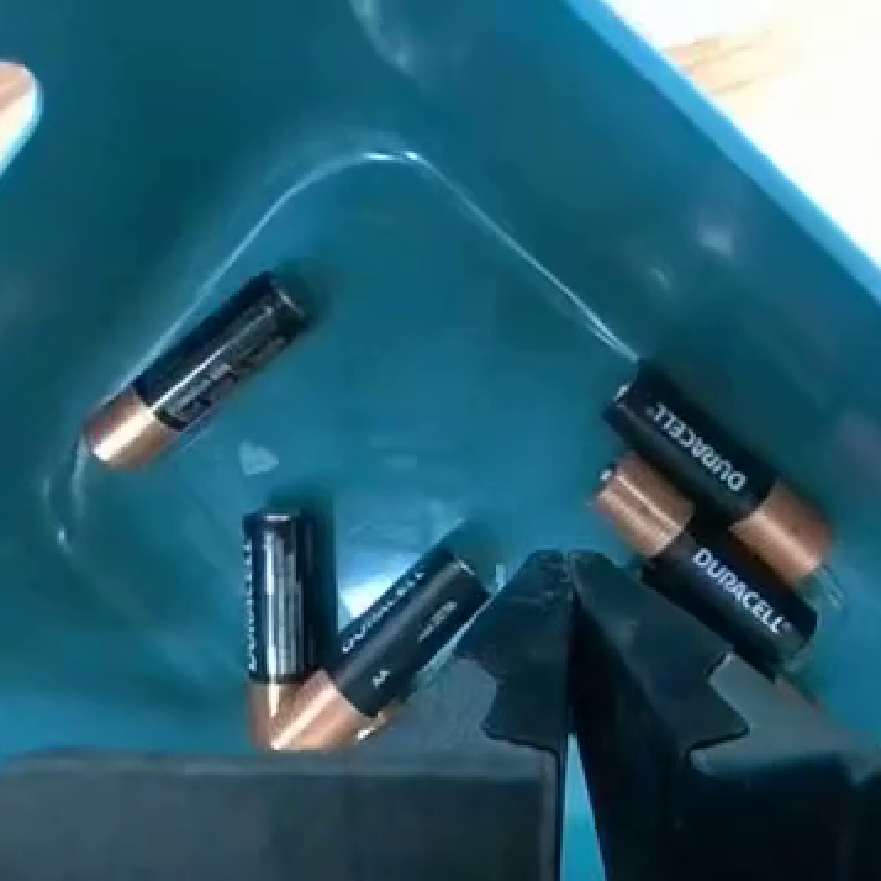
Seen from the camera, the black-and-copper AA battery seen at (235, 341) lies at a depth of 15 cm.
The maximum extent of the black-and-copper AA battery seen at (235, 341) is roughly 5 cm.
